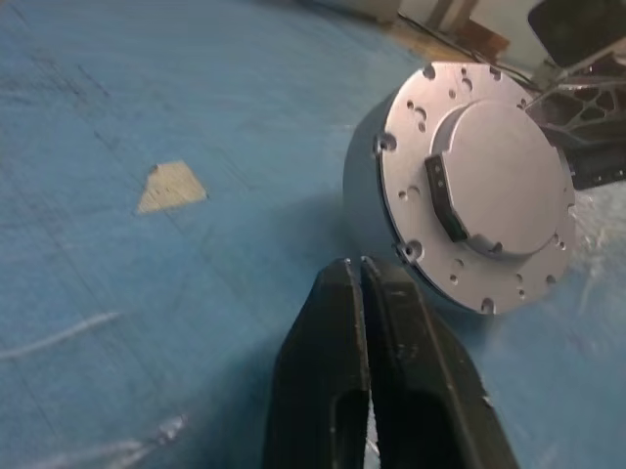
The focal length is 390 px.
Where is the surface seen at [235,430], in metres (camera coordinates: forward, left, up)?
(0.089, 0.019, -0.045)

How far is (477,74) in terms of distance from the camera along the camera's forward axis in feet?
0.46

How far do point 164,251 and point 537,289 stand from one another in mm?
125

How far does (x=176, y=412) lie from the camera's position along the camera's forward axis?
0.287ft

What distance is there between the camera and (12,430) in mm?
74

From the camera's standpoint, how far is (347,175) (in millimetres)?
131

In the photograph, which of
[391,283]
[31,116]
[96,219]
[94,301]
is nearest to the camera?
[391,283]

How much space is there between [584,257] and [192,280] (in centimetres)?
25.9

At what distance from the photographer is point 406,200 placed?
11.7 cm

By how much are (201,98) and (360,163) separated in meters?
0.13

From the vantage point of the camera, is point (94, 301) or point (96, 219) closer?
point (94, 301)

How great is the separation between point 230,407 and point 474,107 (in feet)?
0.39

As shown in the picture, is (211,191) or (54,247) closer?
(54,247)

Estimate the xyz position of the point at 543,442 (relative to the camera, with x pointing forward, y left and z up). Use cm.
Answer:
(12.4, -7.4, -6.6)

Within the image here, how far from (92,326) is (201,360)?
28mm

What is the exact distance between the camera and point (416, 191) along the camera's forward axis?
0.12 meters

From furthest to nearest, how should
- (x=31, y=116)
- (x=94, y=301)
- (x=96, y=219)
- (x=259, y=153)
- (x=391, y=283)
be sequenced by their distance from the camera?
(x=259, y=153) > (x=31, y=116) > (x=96, y=219) > (x=94, y=301) > (x=391, y=283)

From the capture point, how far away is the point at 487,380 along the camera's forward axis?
136 millimetres

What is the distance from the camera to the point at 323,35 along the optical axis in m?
0.46

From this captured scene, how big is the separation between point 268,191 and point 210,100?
8.3 centimetres

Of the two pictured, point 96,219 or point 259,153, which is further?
point 259,153

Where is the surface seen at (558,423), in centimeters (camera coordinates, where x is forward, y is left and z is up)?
(13.3, -8.4, -6.5)

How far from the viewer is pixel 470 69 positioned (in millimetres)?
140
